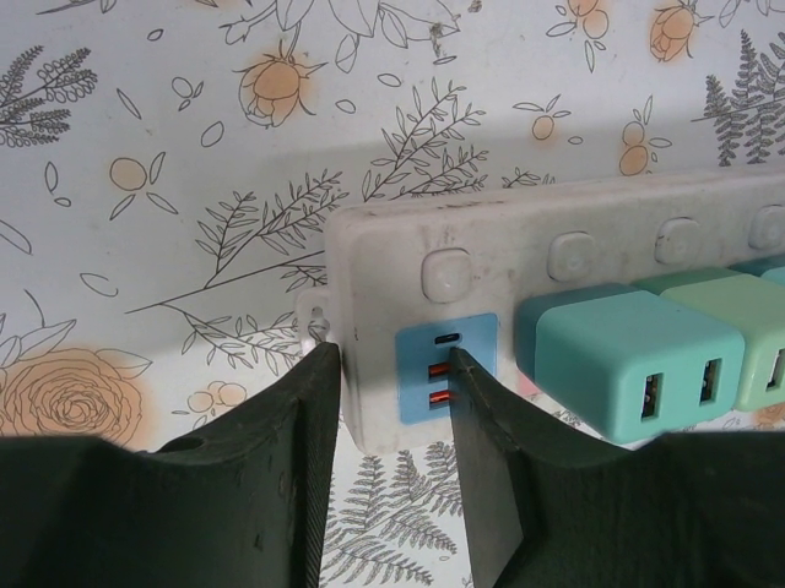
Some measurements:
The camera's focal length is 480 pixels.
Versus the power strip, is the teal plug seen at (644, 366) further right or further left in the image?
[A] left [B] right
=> [B] right
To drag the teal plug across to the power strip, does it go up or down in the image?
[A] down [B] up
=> [B] up
